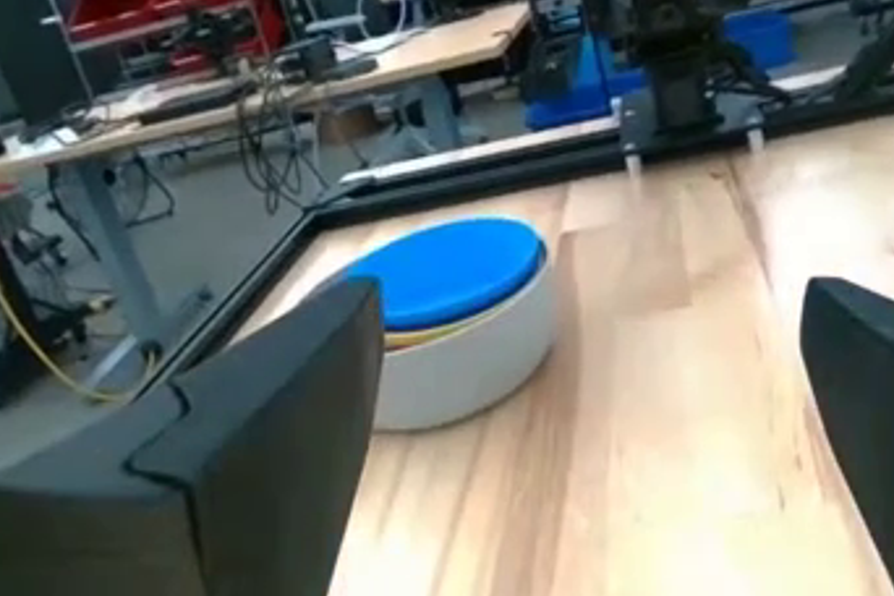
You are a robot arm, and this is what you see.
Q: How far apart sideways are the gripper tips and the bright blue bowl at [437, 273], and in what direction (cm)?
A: 6.1 cm left
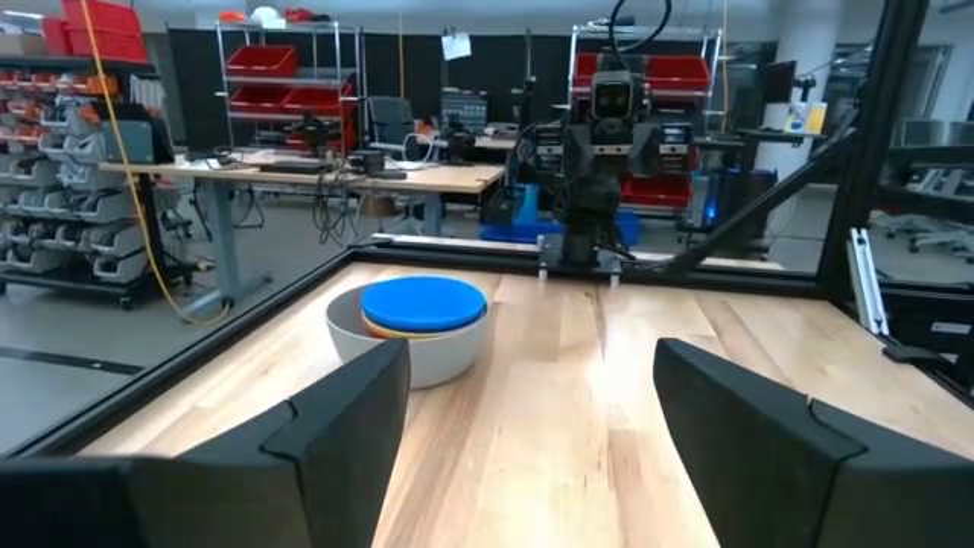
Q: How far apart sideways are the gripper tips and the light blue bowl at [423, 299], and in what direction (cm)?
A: 8.0 cm left
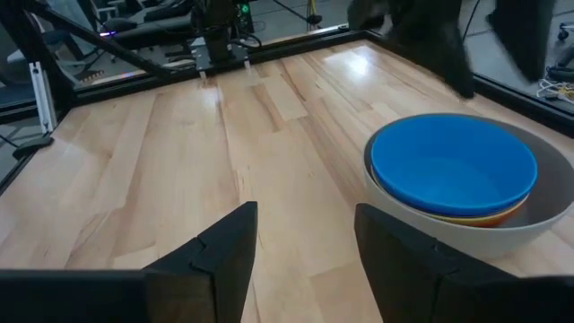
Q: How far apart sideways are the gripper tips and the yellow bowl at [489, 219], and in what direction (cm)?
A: 13.1 cm right
